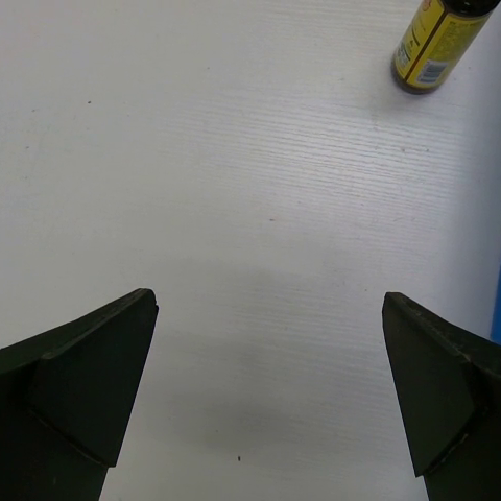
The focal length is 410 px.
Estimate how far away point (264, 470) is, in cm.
32.8
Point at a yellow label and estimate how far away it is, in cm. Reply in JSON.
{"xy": [438, 36], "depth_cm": 24.0}
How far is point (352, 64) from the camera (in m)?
0.322
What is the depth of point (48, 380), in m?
0.084
